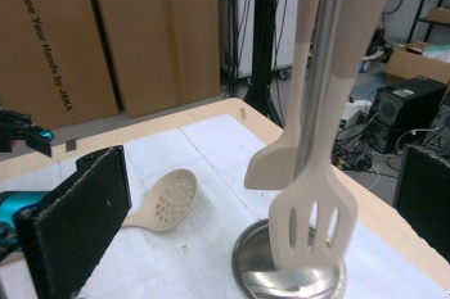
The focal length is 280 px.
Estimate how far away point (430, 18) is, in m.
2.466
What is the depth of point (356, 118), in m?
1.789
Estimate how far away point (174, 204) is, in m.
0.424
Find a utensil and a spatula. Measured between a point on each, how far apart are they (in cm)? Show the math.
Utensil: at (170, 199), depth: about 43.5 cm
Spatula: at (316, 194), depth: about 25.3 cm
Offset across the image: about 17.7 cm
Depth offset = 43.5 - 25.3 = 18.2 cm
Distance = sqrt(offset across the image^2 + depth offset^2) = sqrt(17.7^2 + 18.2^2) = 25.4 cm
